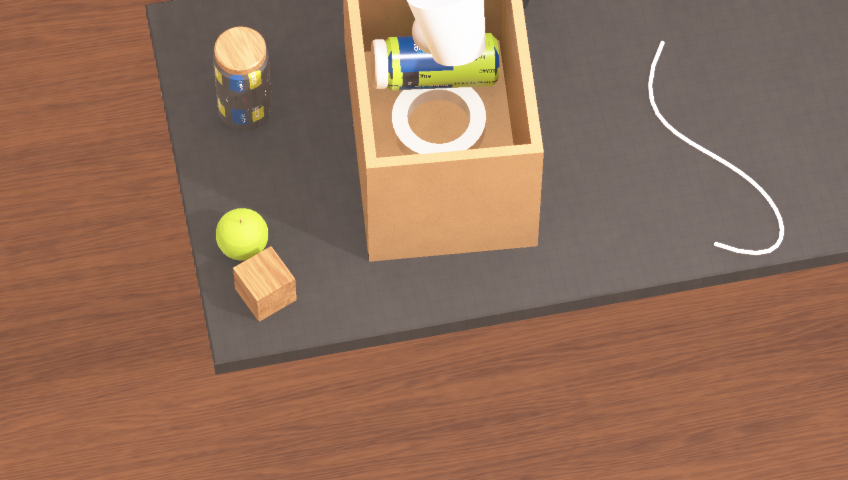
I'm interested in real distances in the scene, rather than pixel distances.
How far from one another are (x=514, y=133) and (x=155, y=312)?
1.087m

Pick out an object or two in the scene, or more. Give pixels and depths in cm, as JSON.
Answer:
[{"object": "jar", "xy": [423, 71], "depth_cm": 408.8}]

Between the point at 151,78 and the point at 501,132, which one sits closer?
the point at 501,132

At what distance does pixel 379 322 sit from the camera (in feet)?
13.184

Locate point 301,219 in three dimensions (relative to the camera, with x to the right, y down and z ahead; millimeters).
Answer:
(-145, -24, 4084)

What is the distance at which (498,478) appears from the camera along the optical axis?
4911 millimetres

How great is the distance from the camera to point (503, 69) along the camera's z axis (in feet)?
13.703

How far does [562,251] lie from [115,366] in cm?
112.6

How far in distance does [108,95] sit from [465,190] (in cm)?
139.6

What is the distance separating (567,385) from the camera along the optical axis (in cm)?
498.2

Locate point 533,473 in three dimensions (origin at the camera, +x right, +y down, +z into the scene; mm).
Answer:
(156, 333, 4915)

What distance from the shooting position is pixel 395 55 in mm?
4083

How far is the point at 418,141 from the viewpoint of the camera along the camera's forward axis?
4105 millimetres

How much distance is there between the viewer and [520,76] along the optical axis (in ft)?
12.939

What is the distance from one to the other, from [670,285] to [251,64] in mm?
555

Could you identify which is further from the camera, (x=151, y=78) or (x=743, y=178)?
(x=151, y=78)

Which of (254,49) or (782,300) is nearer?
(254,49)

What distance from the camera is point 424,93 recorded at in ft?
13.584
